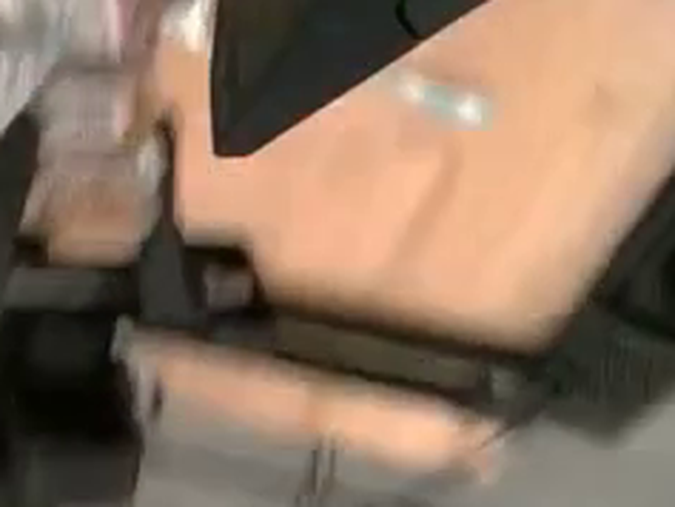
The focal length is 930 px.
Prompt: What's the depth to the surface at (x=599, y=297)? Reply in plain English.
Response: It's about 66.0 centimetres away.

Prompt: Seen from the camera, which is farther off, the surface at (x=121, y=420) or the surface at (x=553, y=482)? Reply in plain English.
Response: The surface at (x=553, y=482), I'd say.

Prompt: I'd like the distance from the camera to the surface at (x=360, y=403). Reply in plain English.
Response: 78.4 centimetres or so.

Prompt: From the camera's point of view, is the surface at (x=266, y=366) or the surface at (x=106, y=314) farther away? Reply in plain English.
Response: Probably the surface at (x=266, y=366).

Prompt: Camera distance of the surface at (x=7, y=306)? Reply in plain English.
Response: The camera is 33.1 centimetres from the surface at (x=7, y=306).

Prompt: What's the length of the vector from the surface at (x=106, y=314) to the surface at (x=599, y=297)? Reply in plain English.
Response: roughly 39.9 centimetres

